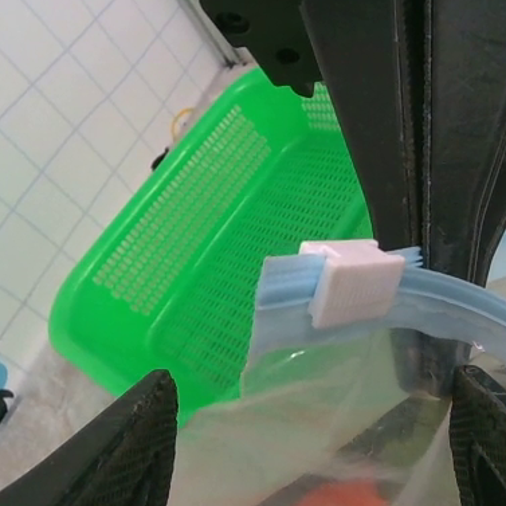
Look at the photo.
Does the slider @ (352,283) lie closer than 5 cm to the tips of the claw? yes
